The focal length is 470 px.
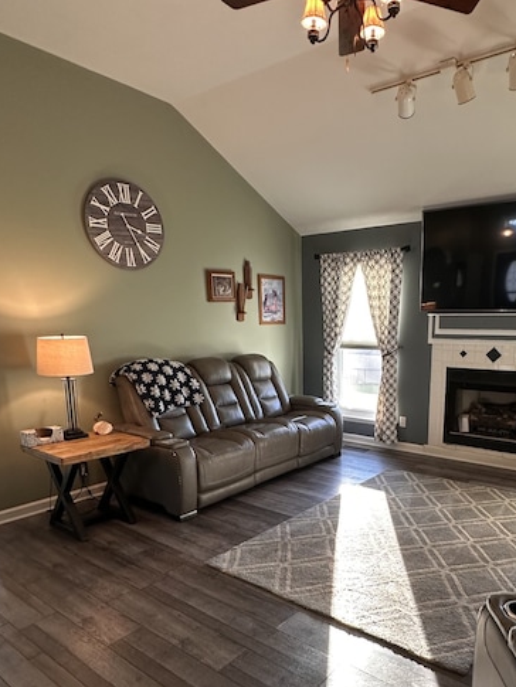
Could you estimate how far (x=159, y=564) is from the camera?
2.81m

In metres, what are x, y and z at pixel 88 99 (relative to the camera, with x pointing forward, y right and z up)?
(4.12, -1.21, 1.77)

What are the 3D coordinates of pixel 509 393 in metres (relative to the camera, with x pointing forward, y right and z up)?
(4.36, 2.54, -0.50)

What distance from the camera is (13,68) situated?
3.75 m

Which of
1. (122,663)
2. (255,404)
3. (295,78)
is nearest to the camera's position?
(122,663)

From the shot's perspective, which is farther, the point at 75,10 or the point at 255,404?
the point at 255,404

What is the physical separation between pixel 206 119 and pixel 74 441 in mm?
3045

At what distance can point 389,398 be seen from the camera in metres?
5.12

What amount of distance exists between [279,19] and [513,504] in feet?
12.3

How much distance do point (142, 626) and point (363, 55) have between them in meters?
3.67

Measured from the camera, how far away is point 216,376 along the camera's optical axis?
15.2ft

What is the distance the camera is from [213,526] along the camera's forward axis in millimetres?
3304

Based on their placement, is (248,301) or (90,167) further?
(248,301)

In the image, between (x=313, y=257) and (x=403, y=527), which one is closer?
(x=403, y=527)

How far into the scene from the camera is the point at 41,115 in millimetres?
3892

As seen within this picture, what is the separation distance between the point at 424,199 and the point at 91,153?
294 cm

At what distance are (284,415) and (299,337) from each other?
1514 millimetres

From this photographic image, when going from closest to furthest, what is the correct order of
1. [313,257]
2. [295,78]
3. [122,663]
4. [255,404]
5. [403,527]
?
[122,663], [403,527], [295,78], [255,404], [313,257]

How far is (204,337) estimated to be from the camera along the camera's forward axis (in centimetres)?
499

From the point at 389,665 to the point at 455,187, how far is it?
4040 mm

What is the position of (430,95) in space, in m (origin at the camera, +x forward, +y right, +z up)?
(3.58, 1.29, 1.78)

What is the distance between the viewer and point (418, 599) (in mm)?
2214

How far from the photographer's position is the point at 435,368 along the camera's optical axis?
4801 mm
